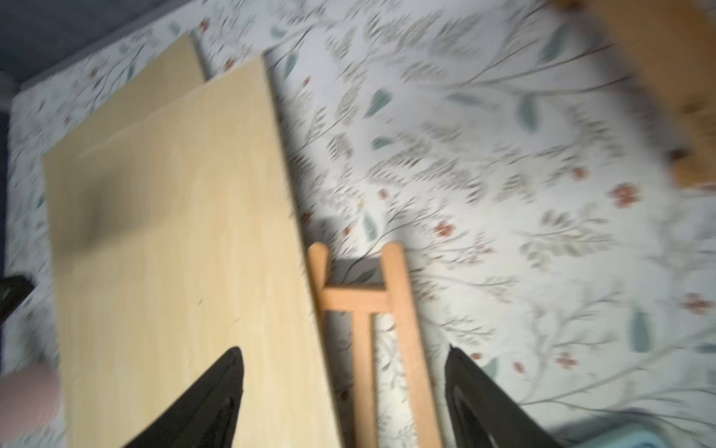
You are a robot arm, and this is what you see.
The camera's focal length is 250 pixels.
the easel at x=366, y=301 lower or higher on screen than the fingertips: higher
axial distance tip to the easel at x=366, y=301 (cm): 10.3
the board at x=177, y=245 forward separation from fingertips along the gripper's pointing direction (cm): 17.0
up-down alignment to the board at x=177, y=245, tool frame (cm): down 5.8
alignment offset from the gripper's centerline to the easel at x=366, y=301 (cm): right 1.6 and down 6.8
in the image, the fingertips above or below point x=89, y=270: below
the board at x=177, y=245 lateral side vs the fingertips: left
